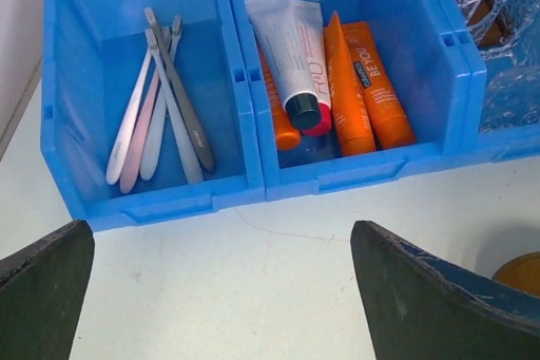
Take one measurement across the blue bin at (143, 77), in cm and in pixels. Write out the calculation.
Physical size ≈ 15.0 cm
Edge pixels: (42, 96), (241, 59)
Size in pixels = √((241 - 42)² + (96 - 59)²) = 202 px
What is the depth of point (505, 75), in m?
0.323
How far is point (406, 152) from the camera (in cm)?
35.6
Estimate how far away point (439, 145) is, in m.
0.354
